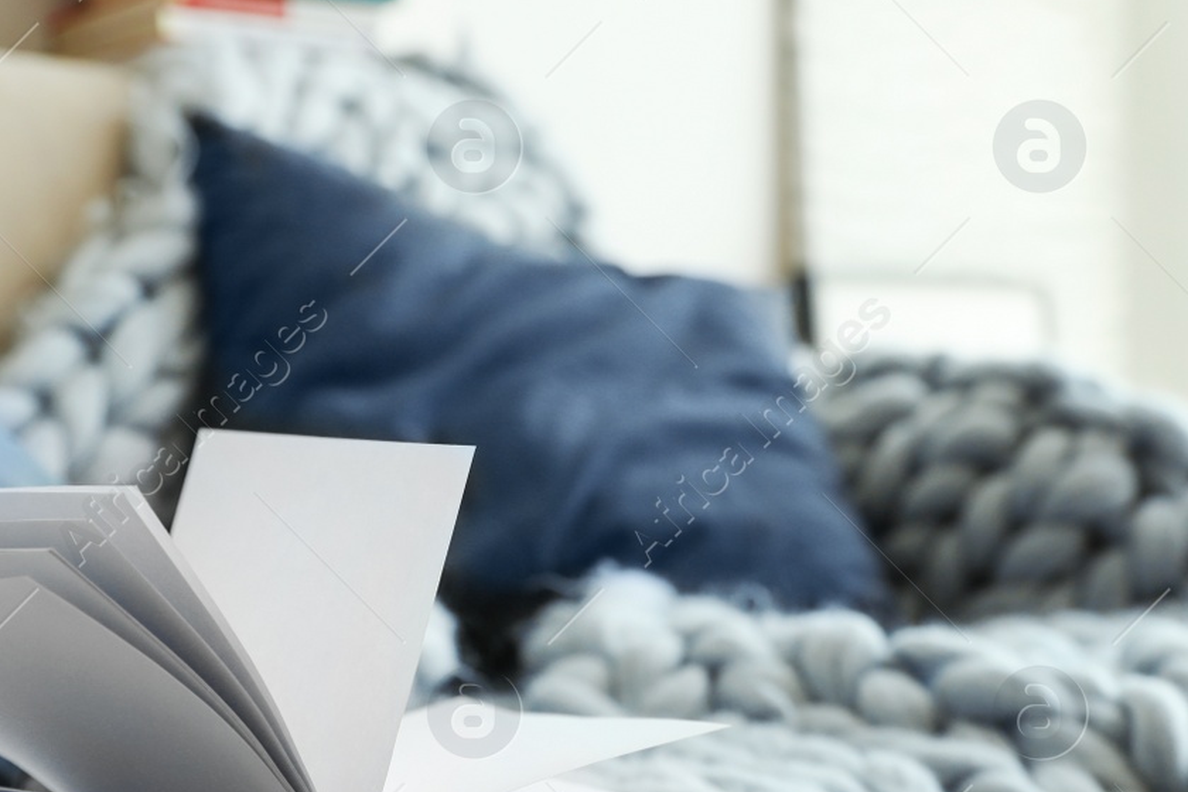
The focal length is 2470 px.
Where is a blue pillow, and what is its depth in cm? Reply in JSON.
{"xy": [519, 385], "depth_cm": 118.4}
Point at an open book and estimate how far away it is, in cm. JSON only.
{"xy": [218, 702], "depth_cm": 71.1}
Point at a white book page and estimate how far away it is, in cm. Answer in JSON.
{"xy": [67, 705], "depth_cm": 73.2}
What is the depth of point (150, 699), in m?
0.716
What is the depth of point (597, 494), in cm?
116.5
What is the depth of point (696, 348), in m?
1.258
